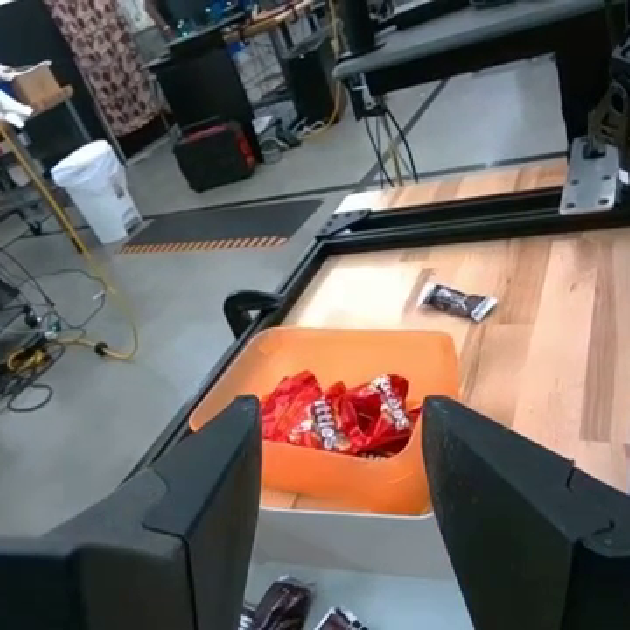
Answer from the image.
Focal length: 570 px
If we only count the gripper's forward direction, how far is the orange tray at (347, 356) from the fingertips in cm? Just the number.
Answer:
34.2
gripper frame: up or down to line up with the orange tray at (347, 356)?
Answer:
down
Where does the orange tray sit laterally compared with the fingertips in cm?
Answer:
3.5 to the right
